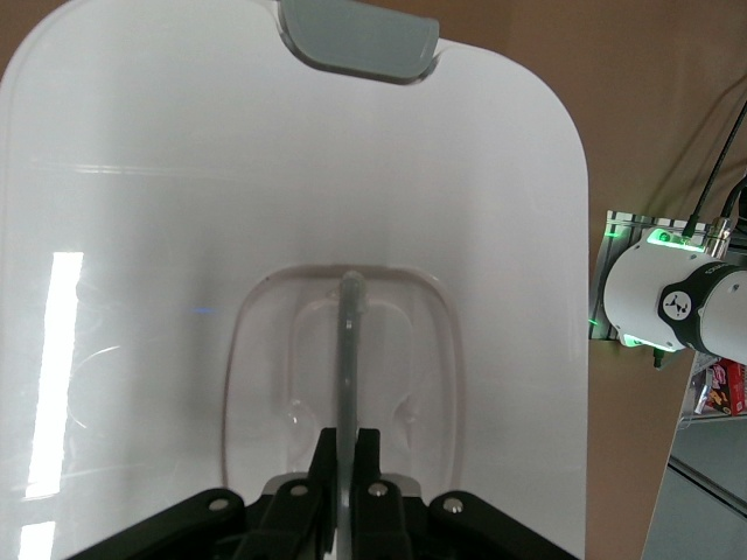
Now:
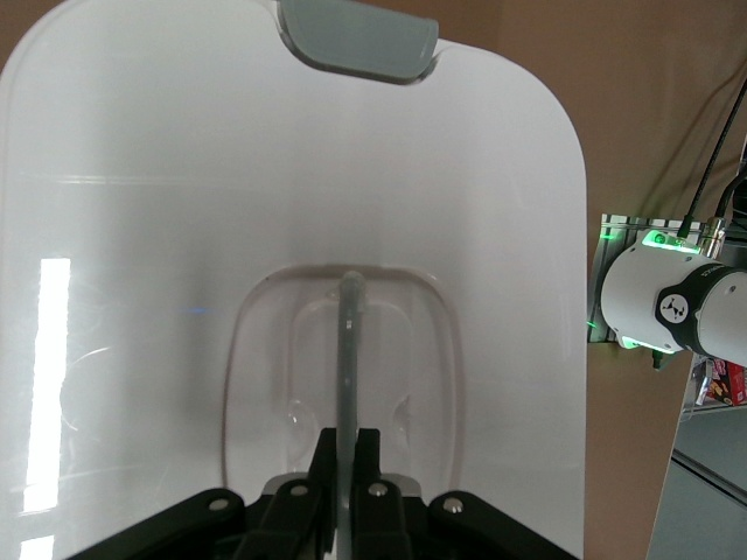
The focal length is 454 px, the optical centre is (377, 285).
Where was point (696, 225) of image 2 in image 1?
[701, 226]
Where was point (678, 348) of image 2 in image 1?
[680, 346]
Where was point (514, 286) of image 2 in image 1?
[522, 254]
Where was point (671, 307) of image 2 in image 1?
[674, 304]
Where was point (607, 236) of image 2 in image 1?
[612, 233]
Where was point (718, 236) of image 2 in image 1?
[723, 236]
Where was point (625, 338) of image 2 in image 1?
[626, 336]
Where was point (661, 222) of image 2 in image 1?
[666, 221]
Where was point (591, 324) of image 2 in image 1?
[592, 322]
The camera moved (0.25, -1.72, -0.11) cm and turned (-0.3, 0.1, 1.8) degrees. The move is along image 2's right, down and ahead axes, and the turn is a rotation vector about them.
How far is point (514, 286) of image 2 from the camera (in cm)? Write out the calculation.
In image 1: (522, 254)
Lens distortion: small
Without the rotation = (522, 254) rotated by (0.3, -0.1, -1.8) degrees = (520, 247)
Disparity in y = 247 - 286 = -39 px
Pixels from centre = 247 - 285 = -38 px
Depth = (focal length * move down - pixels from centre * move ahead) / disparity = (454 * (-1.72) - (-38) * (-0.11)) / (-39) = (-780.88 - 4.18) / (-39) = -785.06 / (-39) = 20.1 cm
